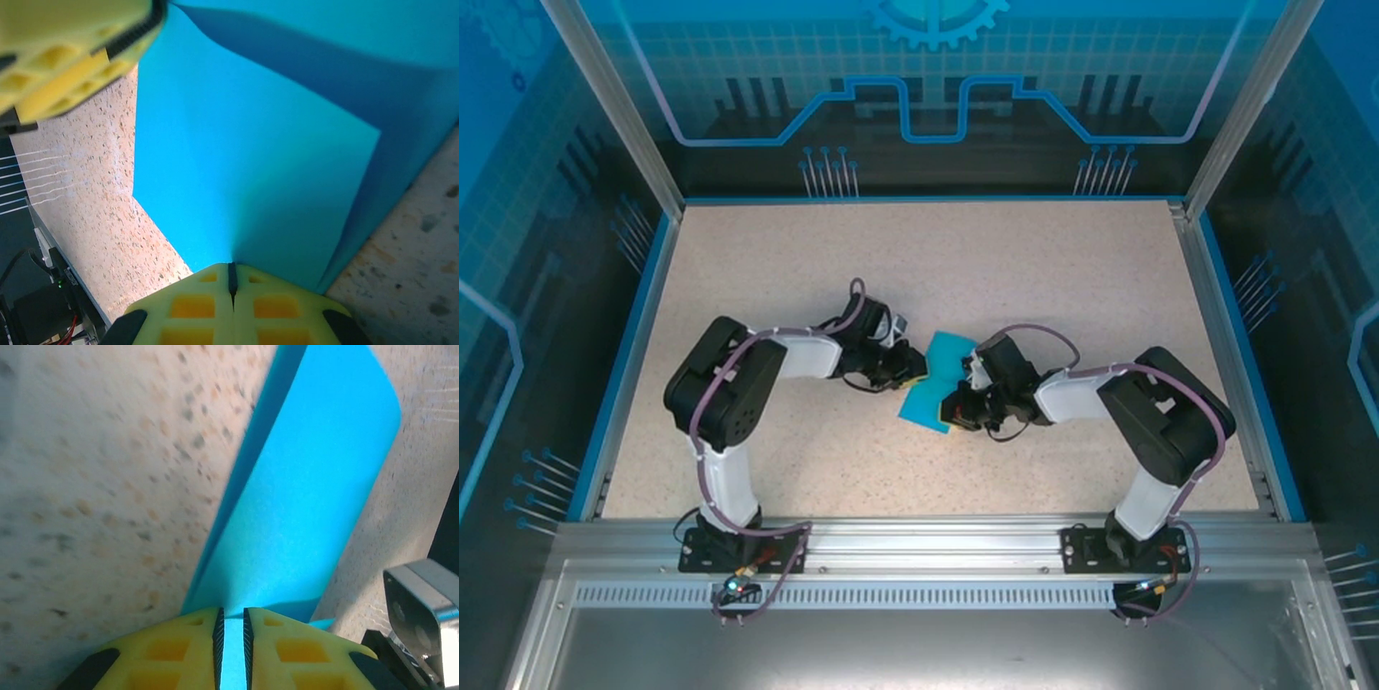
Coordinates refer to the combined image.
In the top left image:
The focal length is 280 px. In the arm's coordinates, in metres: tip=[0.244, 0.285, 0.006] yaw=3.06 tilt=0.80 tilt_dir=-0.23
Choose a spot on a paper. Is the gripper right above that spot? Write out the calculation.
Paper: at (251, 165)
Going straight down, the gripper lands at: (238, 277)
Gap right in the picture: about 0.007 m
Gap up in the picture: about 0.042 m
Picture right, in the arm's axes = (cos(yaw), sin(yaw)) = (cos(3.06), sin(3.06)) = (-0.997, 0.082)
Picture up, in the arm's axes = (-sin(yaw), cos(yaw)) = (-0.082, -0.997)
Move = gap right * picture right + gap up * picture up = 0.007 * (-0.997, 0.082) + 0.042 * (-0.082, -0.997) = (-0.010, -0.041) m
Goal = tip + move = (0.244, 0.285) + (-0.010, -0.041) = (0.234, 0.244) m
Distance to move = sqrt((-0.010)^2 + (-0.041)^2) = 0.042 m
Lined up (within 0.02 m)? 0.042 >= 0.02, so no
